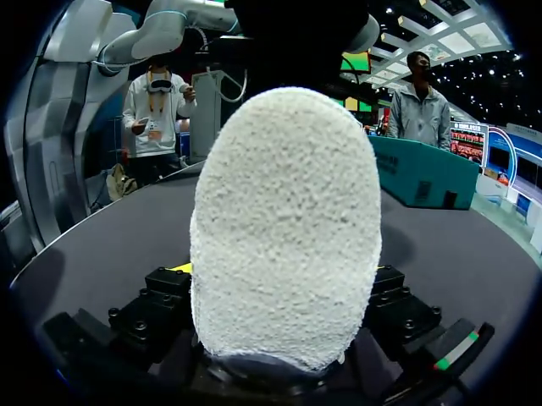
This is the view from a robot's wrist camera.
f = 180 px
In this photo, of the point at [405, 225] and the point at [327, 193], the more distant one is the point at [405, 225].
Of the point at [210, 97] and the point at [165, 123], the lower depth value goes to the point at [165, 123].
The point at [174, 145] is at a depth of 105.3 centimeters.
